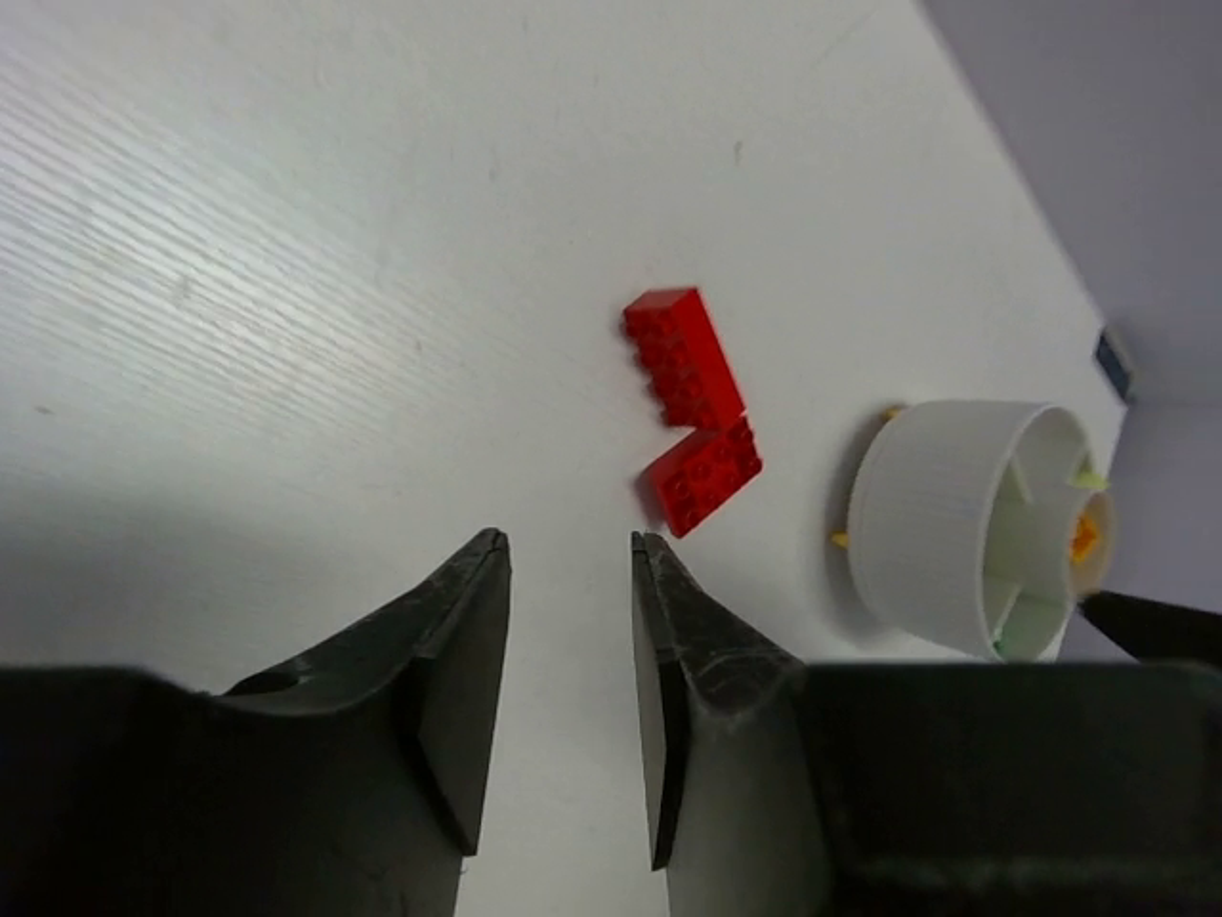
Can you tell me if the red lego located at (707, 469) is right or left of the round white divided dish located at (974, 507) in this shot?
left
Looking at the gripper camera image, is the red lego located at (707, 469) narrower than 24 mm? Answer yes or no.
no
